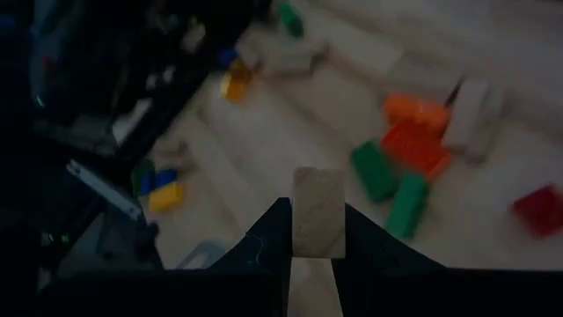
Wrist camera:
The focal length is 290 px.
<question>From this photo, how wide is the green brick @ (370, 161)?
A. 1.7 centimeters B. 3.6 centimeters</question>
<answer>B. 3.6 centimeters</answer>
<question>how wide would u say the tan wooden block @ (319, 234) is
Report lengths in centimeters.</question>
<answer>1.4 centimeters</answer>
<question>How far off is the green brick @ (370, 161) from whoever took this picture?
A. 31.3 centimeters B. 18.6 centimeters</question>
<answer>A. 31.3 centimeters</answer>
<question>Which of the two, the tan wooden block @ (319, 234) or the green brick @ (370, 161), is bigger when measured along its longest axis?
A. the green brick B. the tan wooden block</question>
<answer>A. the green brick</answer>
